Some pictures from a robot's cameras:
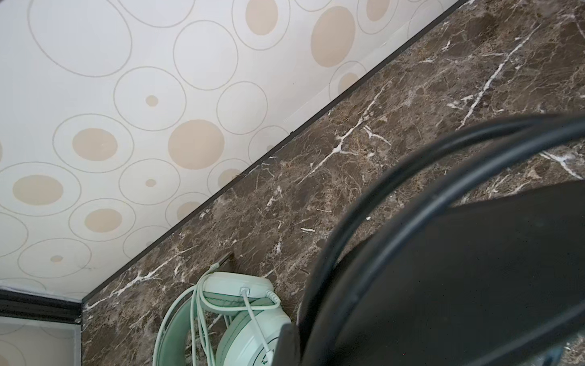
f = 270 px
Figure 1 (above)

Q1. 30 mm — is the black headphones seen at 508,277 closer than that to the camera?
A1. Nope

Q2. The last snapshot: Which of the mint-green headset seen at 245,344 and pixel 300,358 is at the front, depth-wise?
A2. Pixel 300,358

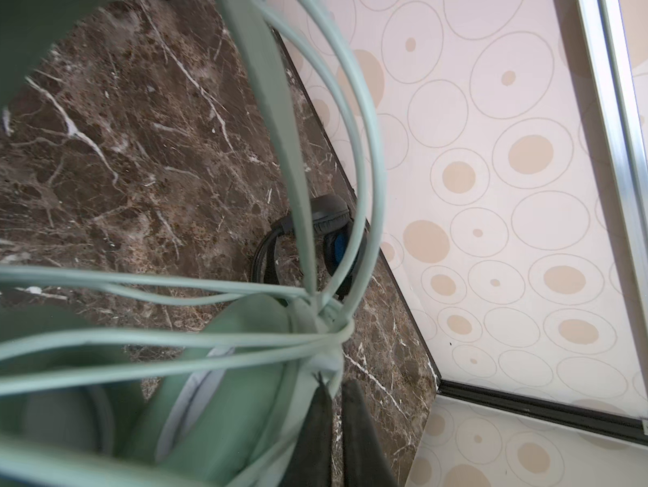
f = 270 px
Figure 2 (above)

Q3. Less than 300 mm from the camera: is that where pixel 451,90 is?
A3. Nope

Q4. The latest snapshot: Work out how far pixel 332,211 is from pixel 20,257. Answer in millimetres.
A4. Approx. 335 mm

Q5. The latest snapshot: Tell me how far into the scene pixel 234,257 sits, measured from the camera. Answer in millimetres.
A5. Approx. 404 mm

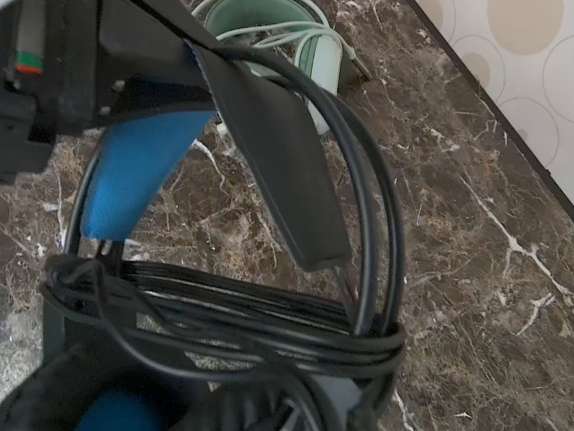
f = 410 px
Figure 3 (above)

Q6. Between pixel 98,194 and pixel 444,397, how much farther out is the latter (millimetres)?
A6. Approx. 195 mm

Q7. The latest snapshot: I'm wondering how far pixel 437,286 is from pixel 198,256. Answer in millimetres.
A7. Approx. 260 mm

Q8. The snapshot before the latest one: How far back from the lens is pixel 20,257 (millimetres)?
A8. Approx. 269 mm

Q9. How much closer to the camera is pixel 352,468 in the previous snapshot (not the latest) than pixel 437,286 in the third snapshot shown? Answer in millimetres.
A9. 387 mm

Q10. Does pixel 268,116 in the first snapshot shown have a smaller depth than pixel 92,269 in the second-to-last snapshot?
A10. Nope

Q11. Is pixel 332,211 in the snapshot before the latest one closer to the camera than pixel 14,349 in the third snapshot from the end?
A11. Yep

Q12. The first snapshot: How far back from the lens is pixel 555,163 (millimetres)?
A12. Approx. 359 mm

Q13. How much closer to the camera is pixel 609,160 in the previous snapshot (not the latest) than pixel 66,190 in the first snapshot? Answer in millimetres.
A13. 142 mm

